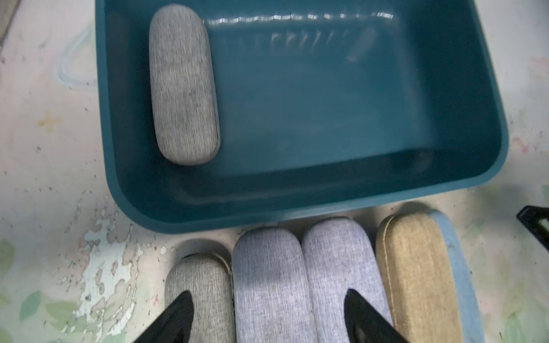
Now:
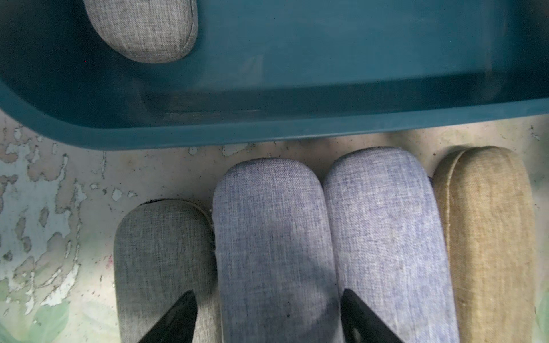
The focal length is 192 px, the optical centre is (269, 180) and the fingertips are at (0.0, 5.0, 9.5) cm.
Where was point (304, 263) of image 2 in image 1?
[289, 297]
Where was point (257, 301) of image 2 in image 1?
[261, 323]
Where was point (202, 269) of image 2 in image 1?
[224, 303]
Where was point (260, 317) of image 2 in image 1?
[262, 333]
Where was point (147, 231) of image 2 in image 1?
[188, 277]
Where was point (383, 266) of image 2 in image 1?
[340, 297]
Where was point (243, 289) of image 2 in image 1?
[251, 315]
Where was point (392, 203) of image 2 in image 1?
[343, 255]
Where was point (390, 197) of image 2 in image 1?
[342, 251]
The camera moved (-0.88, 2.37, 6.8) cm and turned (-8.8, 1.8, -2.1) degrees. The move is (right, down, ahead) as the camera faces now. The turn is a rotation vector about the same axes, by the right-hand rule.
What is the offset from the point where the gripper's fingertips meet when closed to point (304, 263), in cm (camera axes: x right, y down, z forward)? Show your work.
Same point in image 1: (289, 297)
Lens distortion: small
Corrected for the turn = (289, 297) rotated by (8.8, -1.8, 2.1) degrees = (278, 260)
Parallax in x = 278 − 304 = -26 px
Pixels from centre = 278 − 269 = 9 px
Depth = (focal length × move right − pixels from centre × move ahead) / parallax = (192 × (-0.88) − 9 × 6.8) / (-26) = (-168.96 − 61.2) / (-26) = -230.16 / (-26) = 8.9 cm
Right of the camera ≈ 1.6 cm
Down from the camera ≈ 3.6 cm
Offset = (right, down, depth) − fingertips = (1.6, 3.6, 8.9) − (0.0, 5.0, 9.5) = (1.6, -1.4, -0.6) cm
Between the fingers? maybe
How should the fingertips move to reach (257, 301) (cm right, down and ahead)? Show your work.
Same point in image 1: (261, 323)
Lens distortion: small, but non-square pixels can throw off triangulation
Depth ≈ 9.0 cm
Right of the camera ≈ -0.5 cm
Down from the camera ≈ 5.3 cm
Offset = (right, down, depth) − fingertips = (-0.5, 5.3, 9.0) − (0.0, 5.0, 9.5) = (-0.5, 0.3, -0.5) cm
Between the fingers? yes
